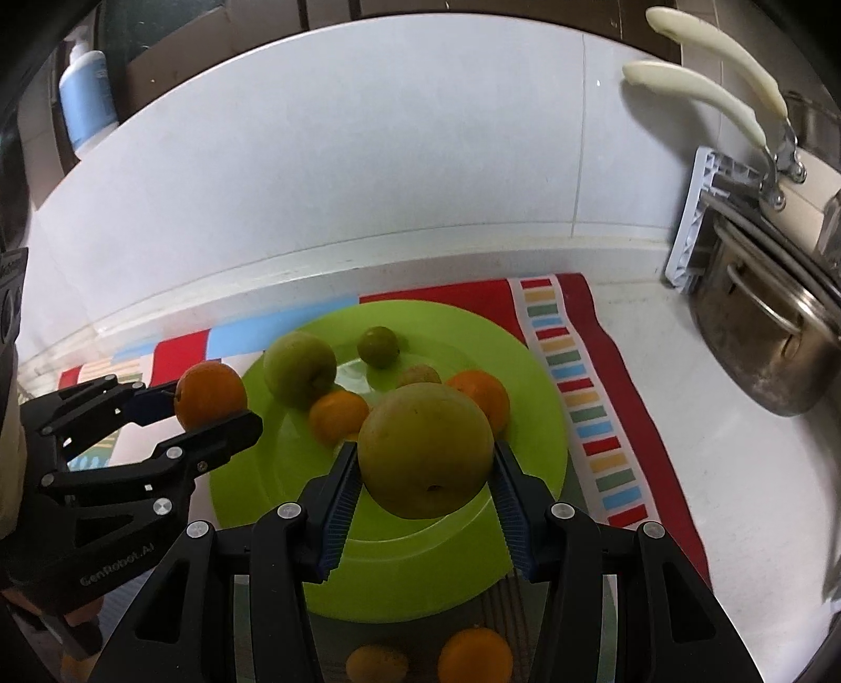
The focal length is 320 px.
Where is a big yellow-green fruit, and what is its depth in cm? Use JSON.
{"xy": [424, 451], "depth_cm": 9.5}
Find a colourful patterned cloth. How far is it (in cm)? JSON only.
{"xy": [620, 475], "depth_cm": 16.1}
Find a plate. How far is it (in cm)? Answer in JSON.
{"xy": [401, 570], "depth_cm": 13.0}
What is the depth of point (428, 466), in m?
0.095
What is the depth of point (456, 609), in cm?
12.3
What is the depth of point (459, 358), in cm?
22.2
